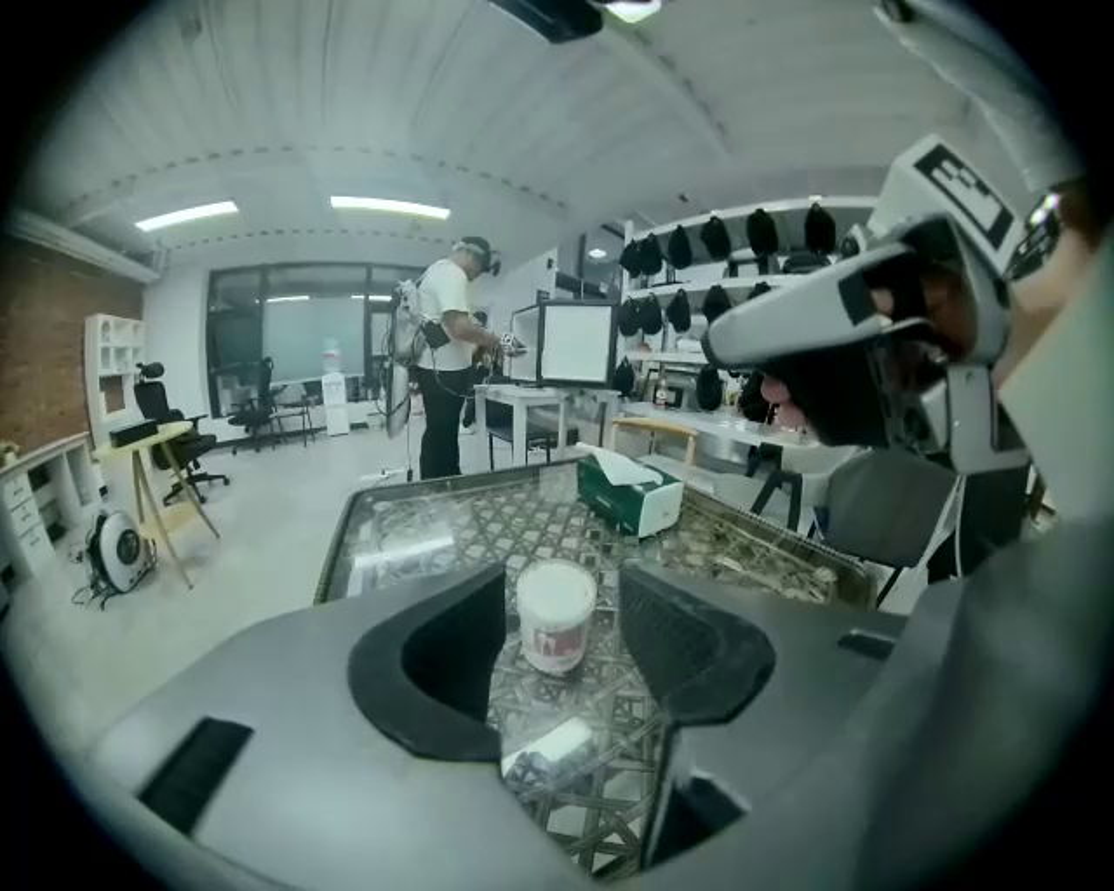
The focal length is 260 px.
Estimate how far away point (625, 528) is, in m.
0.370
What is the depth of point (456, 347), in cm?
125.2
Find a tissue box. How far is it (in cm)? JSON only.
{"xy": [630, 493], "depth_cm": 35.2}
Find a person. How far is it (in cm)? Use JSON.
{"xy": [444, 375], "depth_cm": 126.1}
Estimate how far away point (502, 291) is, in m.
4.142
